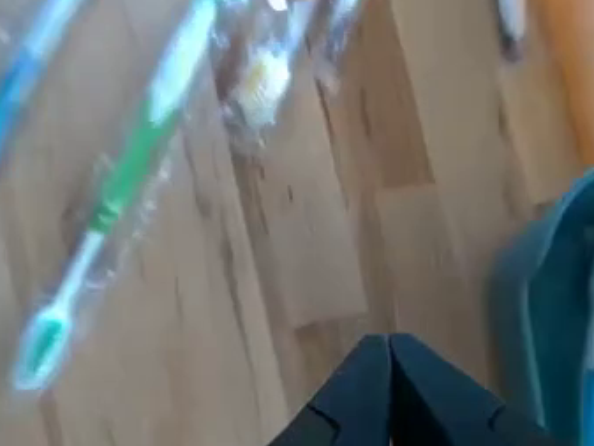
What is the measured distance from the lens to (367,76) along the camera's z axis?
10.36 inches

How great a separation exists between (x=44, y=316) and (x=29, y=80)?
0.098 m

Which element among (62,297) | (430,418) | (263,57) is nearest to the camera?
(430,418)

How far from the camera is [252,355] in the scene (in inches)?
9.34

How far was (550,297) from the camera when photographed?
0.251 meters

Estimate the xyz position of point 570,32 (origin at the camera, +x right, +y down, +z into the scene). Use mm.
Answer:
(125, -87, 255)

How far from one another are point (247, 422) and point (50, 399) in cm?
7.8

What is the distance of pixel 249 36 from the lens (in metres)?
0.261

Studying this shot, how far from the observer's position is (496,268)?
0.245 metres

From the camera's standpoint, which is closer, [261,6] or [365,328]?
[365,328]

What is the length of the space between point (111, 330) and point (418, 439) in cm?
18.3

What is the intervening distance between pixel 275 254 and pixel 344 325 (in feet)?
0.138

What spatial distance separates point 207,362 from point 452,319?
0.107m

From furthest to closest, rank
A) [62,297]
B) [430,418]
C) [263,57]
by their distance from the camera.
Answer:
[263,57], [62,297], [430,418]

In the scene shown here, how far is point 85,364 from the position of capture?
231mm

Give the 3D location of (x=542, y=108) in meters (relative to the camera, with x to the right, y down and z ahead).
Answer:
(0.118, -0.055, 0.269)

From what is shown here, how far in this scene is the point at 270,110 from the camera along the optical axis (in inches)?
10.05

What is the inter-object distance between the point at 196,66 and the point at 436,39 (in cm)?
11.1

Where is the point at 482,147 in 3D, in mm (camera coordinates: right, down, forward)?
(87, -35, 263)

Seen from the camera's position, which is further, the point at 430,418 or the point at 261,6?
the point at 261,6

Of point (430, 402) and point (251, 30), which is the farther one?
point (251, 30)

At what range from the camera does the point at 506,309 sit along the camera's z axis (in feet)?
0.720

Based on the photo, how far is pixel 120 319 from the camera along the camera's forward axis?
235mm
